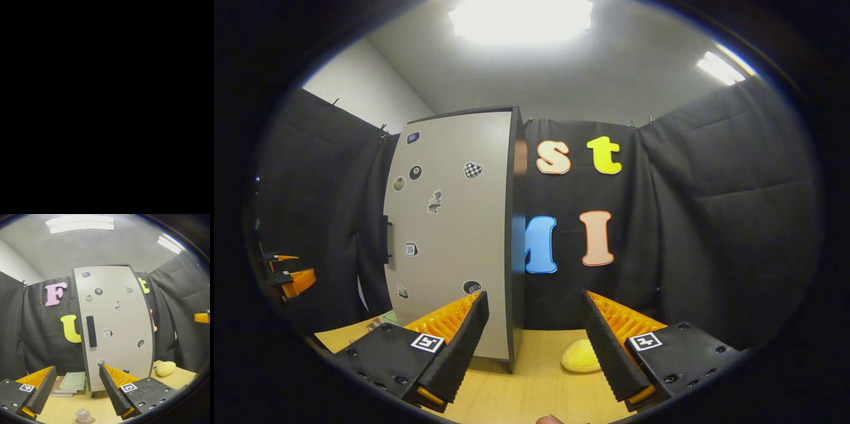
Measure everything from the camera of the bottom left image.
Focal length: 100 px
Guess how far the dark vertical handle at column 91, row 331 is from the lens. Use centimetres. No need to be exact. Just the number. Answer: 44
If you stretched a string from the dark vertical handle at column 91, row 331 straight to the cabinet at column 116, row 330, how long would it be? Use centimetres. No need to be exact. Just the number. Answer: 12
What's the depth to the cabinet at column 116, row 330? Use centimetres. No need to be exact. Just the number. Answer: 45
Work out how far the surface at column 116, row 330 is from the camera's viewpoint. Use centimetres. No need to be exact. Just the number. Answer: 45
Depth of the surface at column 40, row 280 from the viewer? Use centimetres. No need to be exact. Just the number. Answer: 204
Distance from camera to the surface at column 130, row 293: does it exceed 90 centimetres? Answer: No
